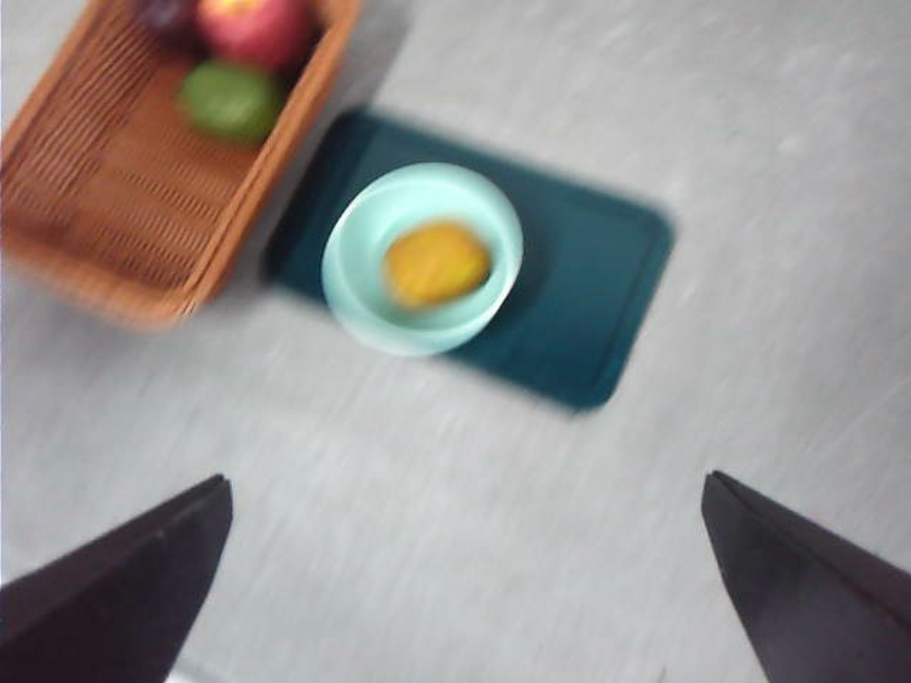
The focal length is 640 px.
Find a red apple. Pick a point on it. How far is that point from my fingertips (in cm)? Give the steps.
Where the fingertips would meet: at (472, 493), depth: about 12.3 cm
Red apple: at (266, 34), depth: about 44.3 cm
Ahead = object depth - fingertip depth = 44.3 - 12.3 = 32.0 cm
Right of the fingertips: about -13.8 cm
Down from the fingertips: about -23.9 cm
Distance = sqrt(ahead^2 + right^2 + down^2) = sqrt(32.0^2 + (-13.8)^2 + (-23.9)^2) = 42.3 cm
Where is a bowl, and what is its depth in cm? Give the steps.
Pixel: (413, 195)
Edges: (361, 341), (483, 178)
Size in the image = sqrt((483 - 361)^2 + (341 - 178)^2) = 204 px
Real size: about 15.0 cm
Depth = focal length * real size / size in the image = 640 * 15.0 / 204 = 47.1 cm
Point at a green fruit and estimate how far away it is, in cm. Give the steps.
Pixel: (235, 103)
Edges: (181, 86), (278, 115)
Size in the image = sqrt((278 - 181)^2 + (115 - 86)^2) = 101 px
Real size: about 6.9 cm
Depth = focal length * real size / size in the image = 640 * 6.9 / 101 = 43.7 cm
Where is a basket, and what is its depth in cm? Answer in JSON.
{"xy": [131, 209], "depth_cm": 48.4}
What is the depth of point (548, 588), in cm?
40.3
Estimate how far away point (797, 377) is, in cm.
42.2
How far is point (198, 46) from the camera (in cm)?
47.1
